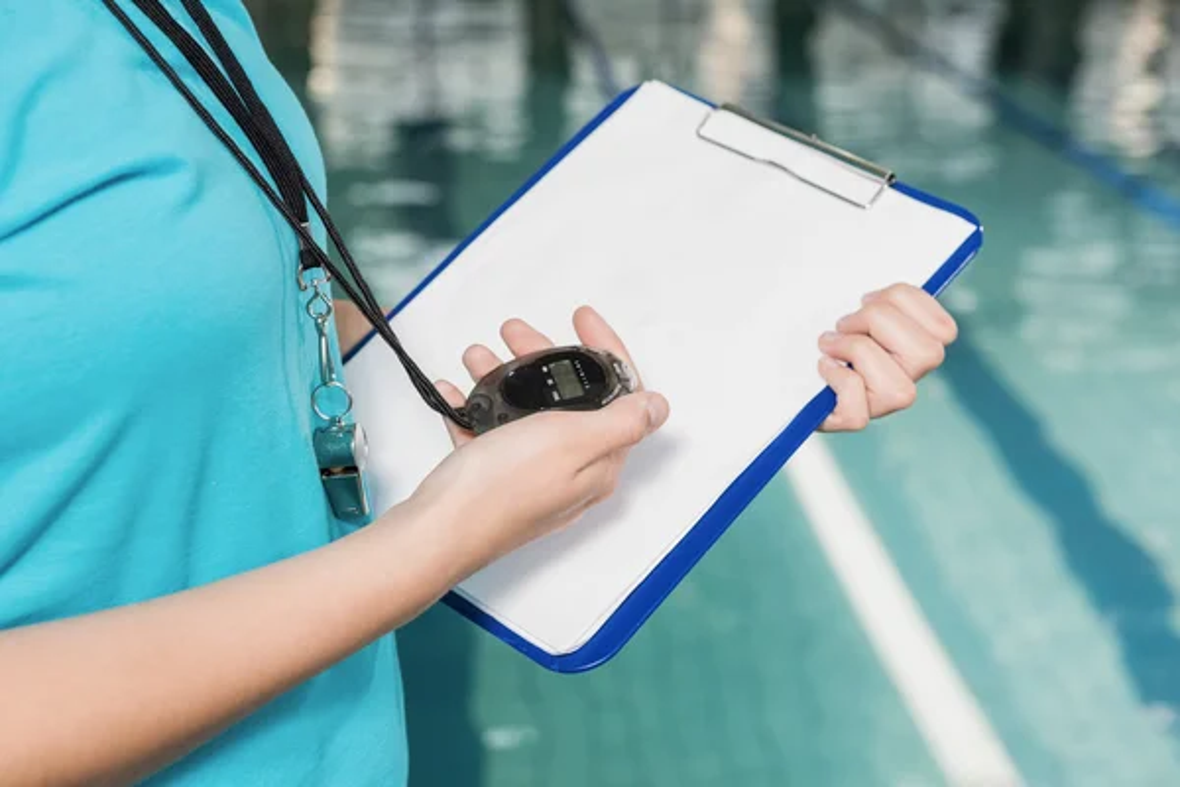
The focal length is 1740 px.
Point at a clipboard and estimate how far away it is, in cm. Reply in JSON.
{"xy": [665, 288], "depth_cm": 93.9}
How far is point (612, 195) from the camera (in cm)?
97.0
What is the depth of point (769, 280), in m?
0.926
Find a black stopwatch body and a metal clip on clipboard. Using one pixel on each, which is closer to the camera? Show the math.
Black stopwatch body: at (547, 386), depth ~ 82.0 cm
Metal clip on clipboard: at (797, 156), depth ~ 96.2 cm
Depths: 82.0 < 96.2
Answer: black stopwatch body
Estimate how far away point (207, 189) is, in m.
0.691
